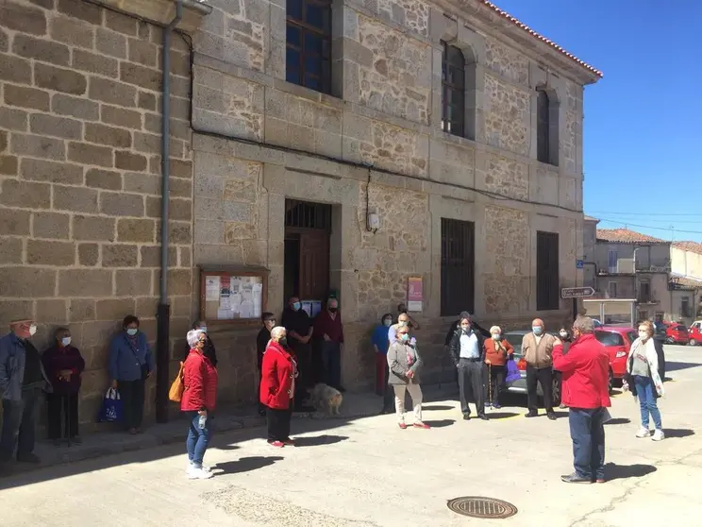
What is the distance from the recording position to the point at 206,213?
31.4ft

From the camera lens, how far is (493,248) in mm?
15836

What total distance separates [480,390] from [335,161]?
4.81 meters

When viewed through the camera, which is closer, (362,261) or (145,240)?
(145,240)

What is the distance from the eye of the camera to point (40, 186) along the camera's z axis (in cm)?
773

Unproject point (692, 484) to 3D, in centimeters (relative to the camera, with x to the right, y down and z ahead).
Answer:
(361, 233, 671)

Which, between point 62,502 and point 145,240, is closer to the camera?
point 62,502

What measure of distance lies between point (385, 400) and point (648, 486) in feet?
15.3

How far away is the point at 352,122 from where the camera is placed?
39.7 ft

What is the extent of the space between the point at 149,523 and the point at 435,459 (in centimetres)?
354

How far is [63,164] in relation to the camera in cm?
795

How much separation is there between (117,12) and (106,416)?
5.34 metres

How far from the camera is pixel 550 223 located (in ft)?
59.1

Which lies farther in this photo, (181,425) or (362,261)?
(362,261)

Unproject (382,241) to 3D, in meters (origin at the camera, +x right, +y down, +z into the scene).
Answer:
(0.63, -0.44, 12.71)

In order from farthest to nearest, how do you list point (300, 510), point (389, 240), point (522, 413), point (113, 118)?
point (389, 240) > point (522, 413) > point (113, 118) > point (300, 510)

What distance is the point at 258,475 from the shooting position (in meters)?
6.73

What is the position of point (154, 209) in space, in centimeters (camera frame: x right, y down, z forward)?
(-276, -76, 891)

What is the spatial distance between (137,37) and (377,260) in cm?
602

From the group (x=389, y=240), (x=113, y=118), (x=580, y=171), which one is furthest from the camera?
(x=580, y=171)

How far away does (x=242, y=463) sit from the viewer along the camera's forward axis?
7211 millimetres

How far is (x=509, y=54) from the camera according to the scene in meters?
16.5

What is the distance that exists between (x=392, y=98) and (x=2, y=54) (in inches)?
296
